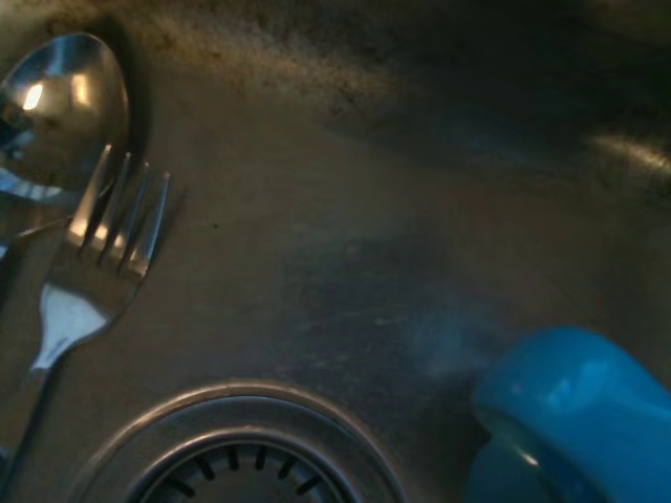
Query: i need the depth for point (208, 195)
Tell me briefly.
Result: Roughly 19.4 cm from the viewpoint.
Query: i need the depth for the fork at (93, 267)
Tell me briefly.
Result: Roughly 18.5 cm from the viewpoint.
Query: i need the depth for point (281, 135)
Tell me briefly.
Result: Roughly 19.9 cm from the viewpoint.
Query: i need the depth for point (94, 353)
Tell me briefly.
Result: Roughly 18.5 cm from the viewpoint.
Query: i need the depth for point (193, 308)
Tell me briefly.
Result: Roughly 18.9 cm from the viewpoint.
